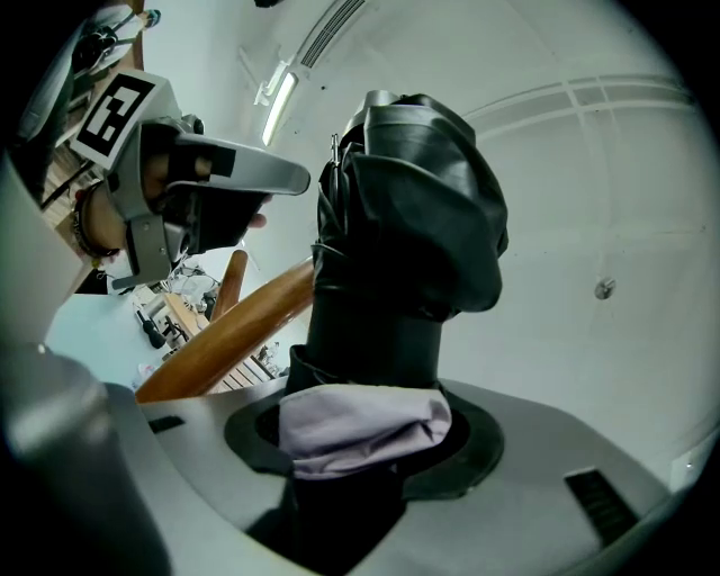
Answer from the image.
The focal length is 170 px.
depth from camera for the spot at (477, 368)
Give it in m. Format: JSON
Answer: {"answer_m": 2.72}
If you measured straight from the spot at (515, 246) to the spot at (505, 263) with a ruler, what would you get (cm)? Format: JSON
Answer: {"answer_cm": 23}
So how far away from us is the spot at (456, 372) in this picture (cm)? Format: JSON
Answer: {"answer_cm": 317}
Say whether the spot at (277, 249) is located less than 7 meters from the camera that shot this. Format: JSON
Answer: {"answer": true}
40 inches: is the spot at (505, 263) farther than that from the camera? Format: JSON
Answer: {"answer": true}
